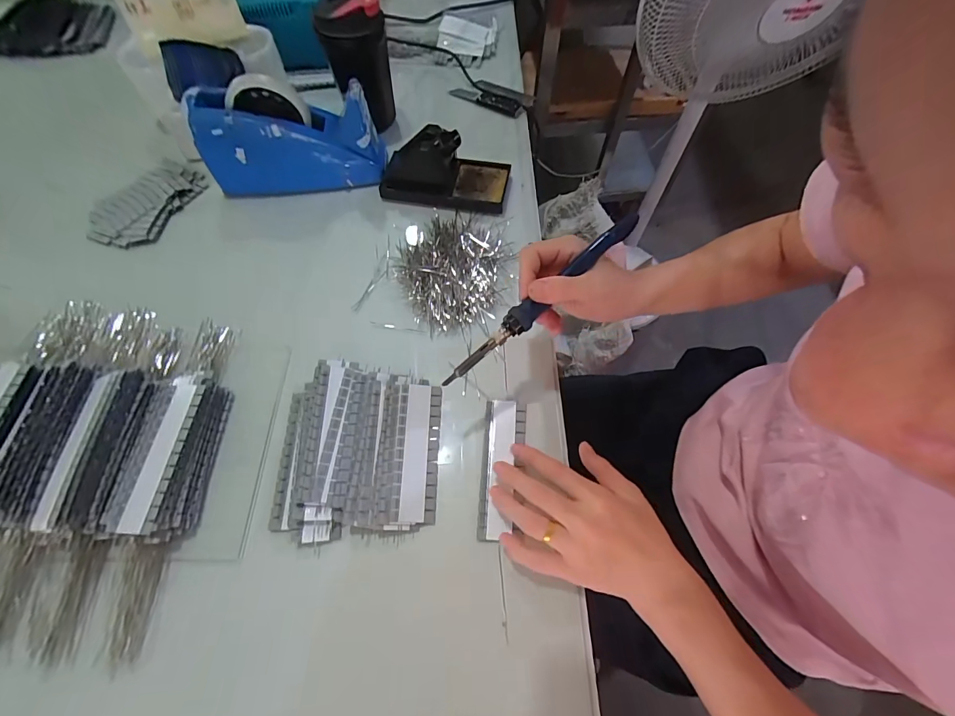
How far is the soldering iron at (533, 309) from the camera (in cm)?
34.3
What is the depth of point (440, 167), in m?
0.472
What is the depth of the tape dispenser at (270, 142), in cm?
49.3
